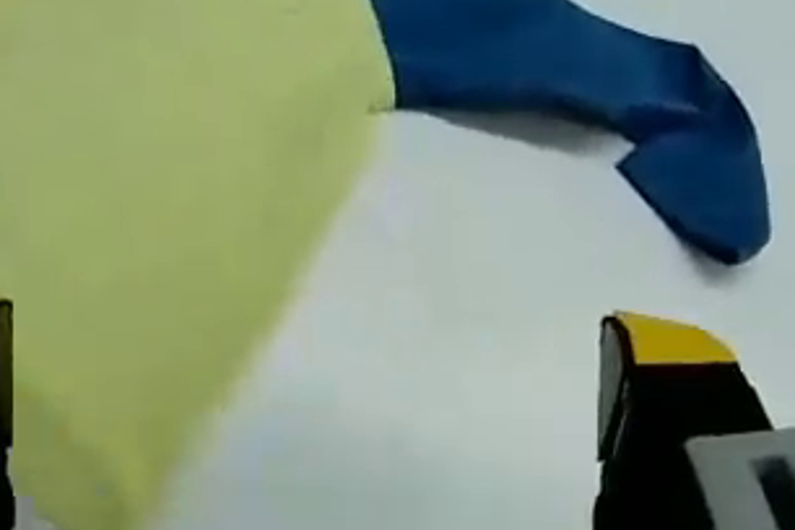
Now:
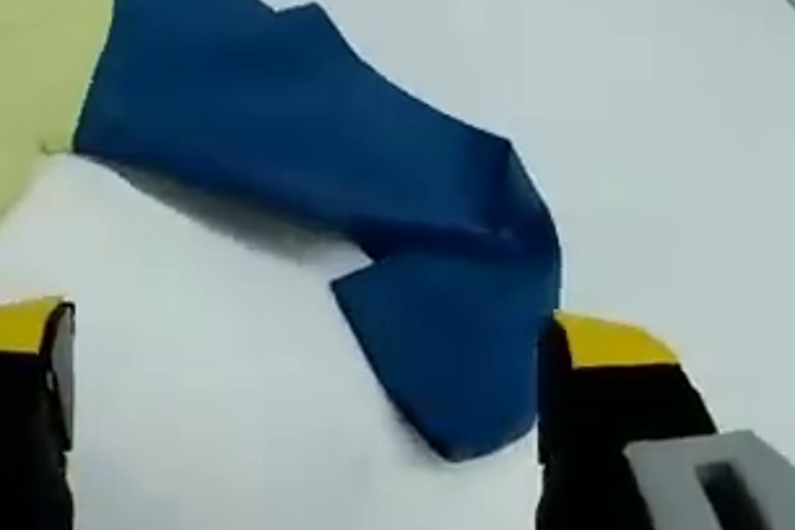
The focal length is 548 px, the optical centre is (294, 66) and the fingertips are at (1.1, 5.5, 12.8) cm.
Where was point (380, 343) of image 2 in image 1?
[663, 199]
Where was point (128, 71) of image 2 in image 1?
[411, 35]
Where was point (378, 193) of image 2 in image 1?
[627, 97]
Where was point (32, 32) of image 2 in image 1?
[295, 19]
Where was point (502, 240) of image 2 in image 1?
[713, 115]
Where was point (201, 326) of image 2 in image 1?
[546, 214]
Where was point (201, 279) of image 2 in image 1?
[533, 181]
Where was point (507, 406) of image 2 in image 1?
[754, 223]
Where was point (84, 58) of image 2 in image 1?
[365, 31]
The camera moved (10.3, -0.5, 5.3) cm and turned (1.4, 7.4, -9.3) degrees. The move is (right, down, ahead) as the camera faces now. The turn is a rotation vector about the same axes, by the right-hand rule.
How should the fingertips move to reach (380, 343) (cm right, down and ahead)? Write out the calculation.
Same point in image 1: (663, 199)
Lens distortion: too large to triangulate
Depth: about 17.5 cm
Right of the camera: about 3.1 cm
Down from the camera: about 9.8 cm
From the fingertips = (right, down, depth) - fingertips = (3.1, 9.8, 17.5) - (1.1, 5.5, 12.8) = (2.0, 4.3, 4.7) cm
Between the fingers? no
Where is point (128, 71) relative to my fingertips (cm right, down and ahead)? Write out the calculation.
Same point in image 1: (411, 35)
Lens distortion: small
Corrected for the turn = (411, 35) rotated by (-1.4, -7.4, 9.3) degrees = (341, 62)
Parallax in x = 341 - 128 = 213 px
Pixels from centre = 341 - 294 = 47 px
Depth = (focal length * move right - pixels from centre * move ahead) / parallax = (548 * 10.3 - 47 * 5.3) / 213 = (5644.4 - 249.1) / 213 = 5395.3 / 213 = 25.3 cm
Right of the camera: about -7.9 cm
Down from the camera: about 0.2 cm
From the fingertips = (right, down, depth) - fingertips = (-7.9, 0.2, 25.3) - (1.1, 5.5, 12.8) = (-9.0, -5.3, 12.5) cm
Between the fingers? no
